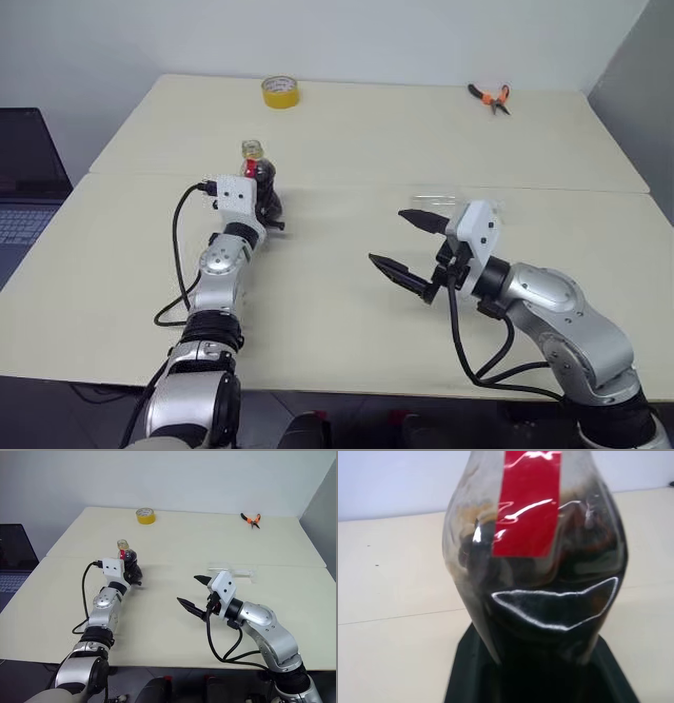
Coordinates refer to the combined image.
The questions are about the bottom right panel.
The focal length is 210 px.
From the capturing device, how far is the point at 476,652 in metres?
0.064

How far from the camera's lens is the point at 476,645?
6.5 cm

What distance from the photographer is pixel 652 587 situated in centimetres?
20.5

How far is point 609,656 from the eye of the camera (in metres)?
0.069

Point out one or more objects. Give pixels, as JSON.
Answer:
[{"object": "dark drink", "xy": [558, 624]}]

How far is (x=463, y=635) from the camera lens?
71 millimetres

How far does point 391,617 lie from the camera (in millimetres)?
217

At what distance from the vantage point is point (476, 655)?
6.3 centimetres
